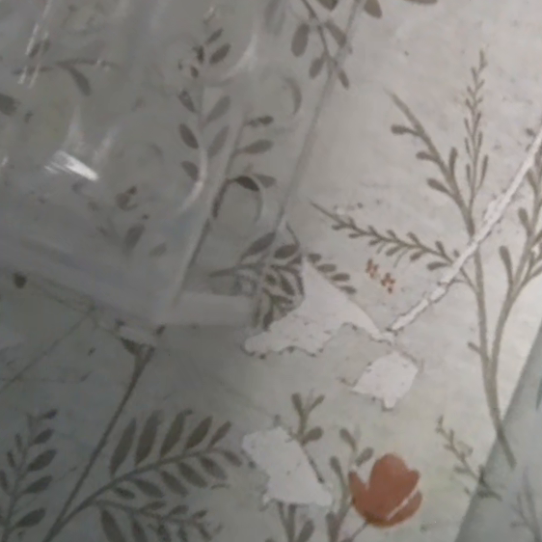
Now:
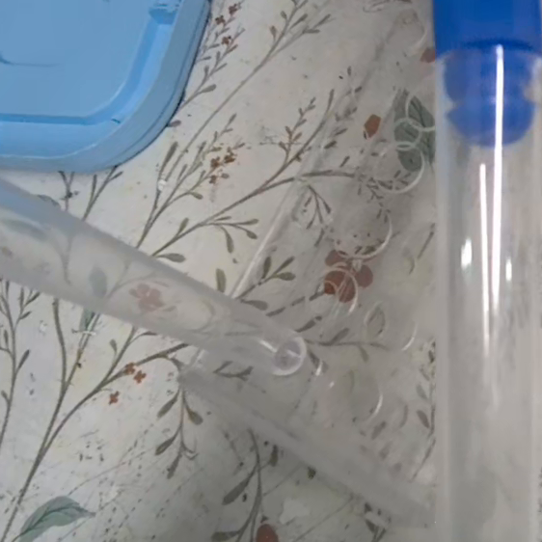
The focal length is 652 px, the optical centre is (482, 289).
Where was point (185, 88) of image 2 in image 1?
out of view
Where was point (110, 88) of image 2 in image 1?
out of view
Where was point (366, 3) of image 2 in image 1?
out of view
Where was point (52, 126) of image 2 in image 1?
out of view
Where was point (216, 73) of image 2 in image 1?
out of view
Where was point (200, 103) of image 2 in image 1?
out of view
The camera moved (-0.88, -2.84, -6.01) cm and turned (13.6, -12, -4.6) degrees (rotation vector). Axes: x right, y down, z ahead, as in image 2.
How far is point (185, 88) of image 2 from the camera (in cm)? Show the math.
Match in image 1: out of view, so can't triangulate
Depth by eye ≈ 24.7 cm
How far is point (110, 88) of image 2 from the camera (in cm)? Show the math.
Match in image 1: out of view, so can't triangulate
Depth by eye ≈ 24.9 cm
